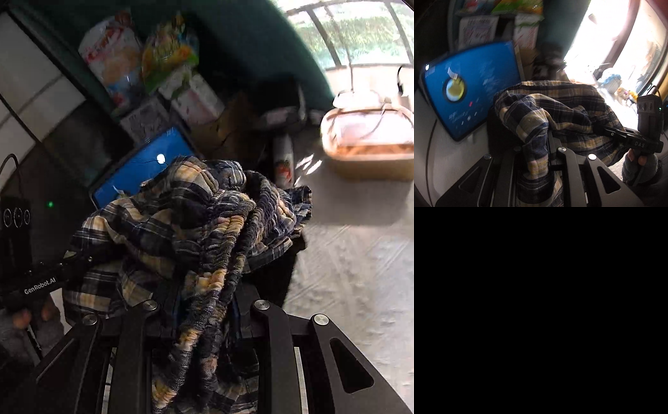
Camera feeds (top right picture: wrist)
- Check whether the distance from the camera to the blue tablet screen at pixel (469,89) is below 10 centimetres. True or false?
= False
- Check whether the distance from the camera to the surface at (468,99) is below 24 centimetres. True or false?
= True
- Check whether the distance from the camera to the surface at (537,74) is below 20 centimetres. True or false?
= False
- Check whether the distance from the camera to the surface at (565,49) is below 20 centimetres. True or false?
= False
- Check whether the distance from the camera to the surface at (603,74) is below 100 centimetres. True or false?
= True
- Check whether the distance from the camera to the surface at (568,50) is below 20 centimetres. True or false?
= False
